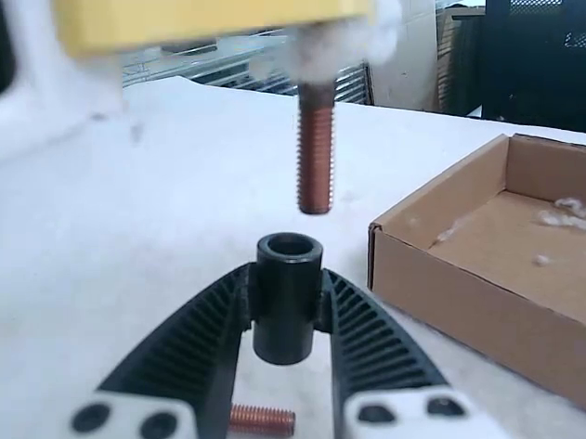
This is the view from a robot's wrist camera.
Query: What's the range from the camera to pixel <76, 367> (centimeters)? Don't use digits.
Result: twenty centimetres
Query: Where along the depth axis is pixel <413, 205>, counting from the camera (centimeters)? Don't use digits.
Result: twenty-two centimetres
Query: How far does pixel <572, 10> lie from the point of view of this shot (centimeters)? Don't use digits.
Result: fifty-seven centimetres
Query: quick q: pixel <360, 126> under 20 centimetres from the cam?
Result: no
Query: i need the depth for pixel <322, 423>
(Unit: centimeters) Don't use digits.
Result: sixteen centimetres
